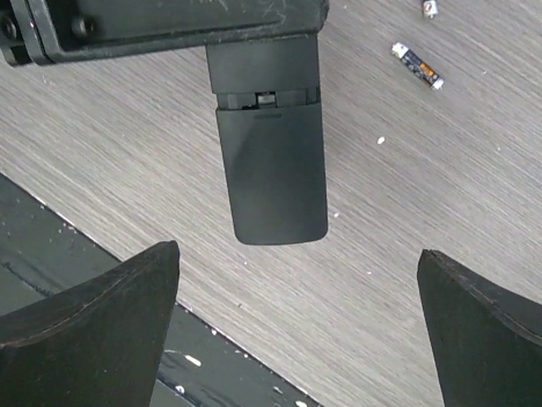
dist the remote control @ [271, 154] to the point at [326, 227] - 3.8 centimetres
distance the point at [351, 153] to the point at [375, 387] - 17.8 centimetres
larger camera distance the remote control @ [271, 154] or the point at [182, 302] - The point at [182, 302]
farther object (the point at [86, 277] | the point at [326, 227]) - The point at [86, 277]
